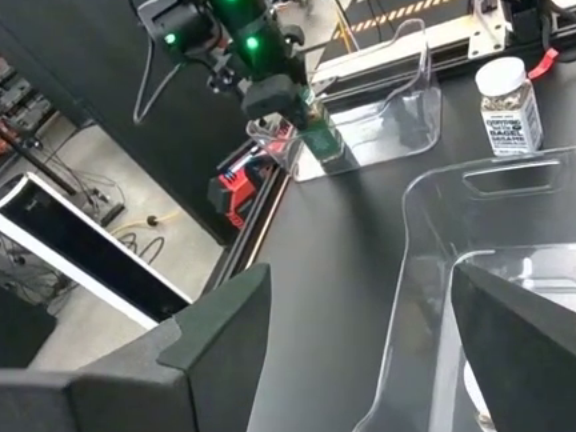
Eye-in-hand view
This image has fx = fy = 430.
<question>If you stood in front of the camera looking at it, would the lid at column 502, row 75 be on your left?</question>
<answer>Yes</answer>
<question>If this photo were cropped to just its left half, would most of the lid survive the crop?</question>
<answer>No</answer>
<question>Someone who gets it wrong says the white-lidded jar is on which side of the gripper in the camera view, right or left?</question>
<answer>Left</answer>
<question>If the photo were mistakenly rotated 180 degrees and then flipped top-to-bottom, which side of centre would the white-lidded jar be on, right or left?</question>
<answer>Left</answer>
